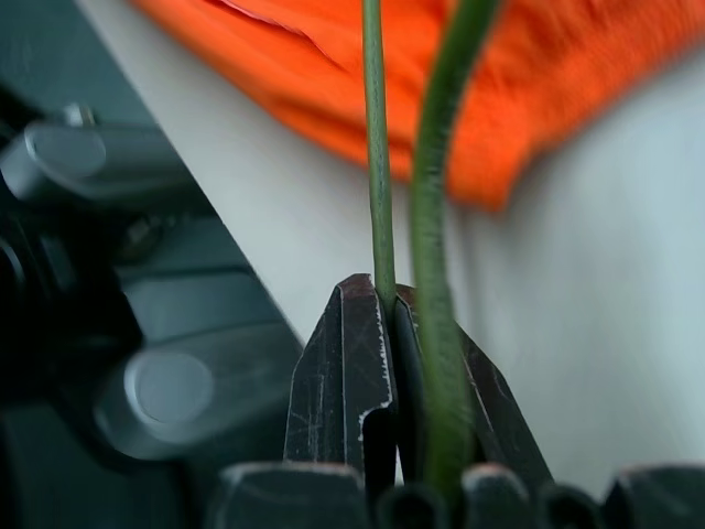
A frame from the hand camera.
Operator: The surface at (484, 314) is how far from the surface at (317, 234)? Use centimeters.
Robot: I get 7.0 centimeters.
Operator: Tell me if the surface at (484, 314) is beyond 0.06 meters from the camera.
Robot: yes
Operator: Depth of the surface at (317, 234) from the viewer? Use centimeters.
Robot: About 17.5 centimeters.
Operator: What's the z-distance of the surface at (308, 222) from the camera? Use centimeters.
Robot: The surface at (308, 222) sits about 17.7 centimeters away.
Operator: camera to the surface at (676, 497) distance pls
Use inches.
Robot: Depth: 1.9 inches.
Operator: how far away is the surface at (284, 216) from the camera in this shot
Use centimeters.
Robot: The depth is 18.1 centimeters.
